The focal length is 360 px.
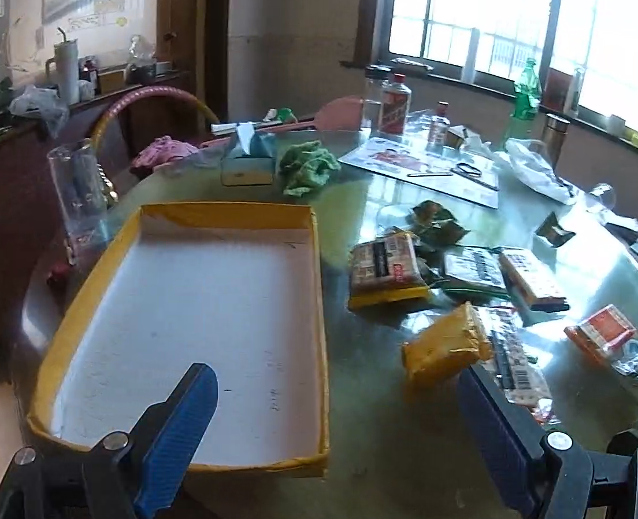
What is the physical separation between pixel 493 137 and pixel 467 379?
1.744 m

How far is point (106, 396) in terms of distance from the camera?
0.243m

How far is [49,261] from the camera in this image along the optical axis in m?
0.436

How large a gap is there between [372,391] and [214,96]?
190.2 centimetres

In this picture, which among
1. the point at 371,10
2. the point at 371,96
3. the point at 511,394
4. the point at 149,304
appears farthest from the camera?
the point at 371,10

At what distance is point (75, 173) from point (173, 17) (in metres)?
1.466

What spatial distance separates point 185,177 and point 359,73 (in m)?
1.390

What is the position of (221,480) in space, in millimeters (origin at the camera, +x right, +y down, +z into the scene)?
(-78, 170, 232)

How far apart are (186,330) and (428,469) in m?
0.247

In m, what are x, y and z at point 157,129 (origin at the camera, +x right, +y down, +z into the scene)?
(-0.752, -0.601, 1.459)

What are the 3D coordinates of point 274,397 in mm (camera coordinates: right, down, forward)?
(-35, 108, 263)

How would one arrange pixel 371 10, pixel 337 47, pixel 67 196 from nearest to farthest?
pixel 67 196 < pixel 371 10 < pixel 337 47

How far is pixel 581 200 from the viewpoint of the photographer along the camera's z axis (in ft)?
2.391

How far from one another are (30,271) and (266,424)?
4.033 ft

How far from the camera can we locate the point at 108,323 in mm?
305

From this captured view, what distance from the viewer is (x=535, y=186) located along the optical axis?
635 millimetres

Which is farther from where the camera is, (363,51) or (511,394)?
(363,51)

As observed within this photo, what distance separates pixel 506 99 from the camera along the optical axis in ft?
4.573

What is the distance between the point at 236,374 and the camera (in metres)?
0.278

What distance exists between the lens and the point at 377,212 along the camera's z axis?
0.534m

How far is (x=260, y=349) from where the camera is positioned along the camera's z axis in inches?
11.90

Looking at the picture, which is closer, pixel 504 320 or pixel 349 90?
pixel 504 320

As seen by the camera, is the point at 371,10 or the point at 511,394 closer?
the point at 511,394
